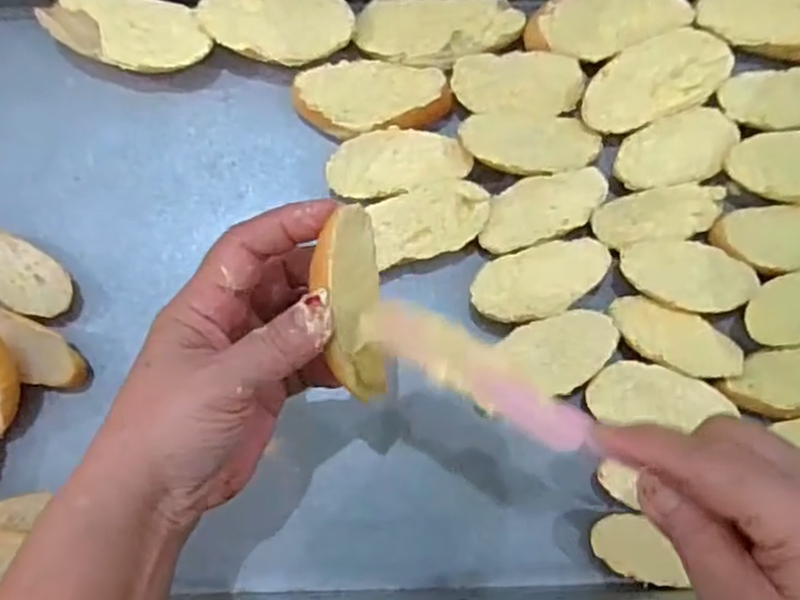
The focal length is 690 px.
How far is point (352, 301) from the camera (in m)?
0.280
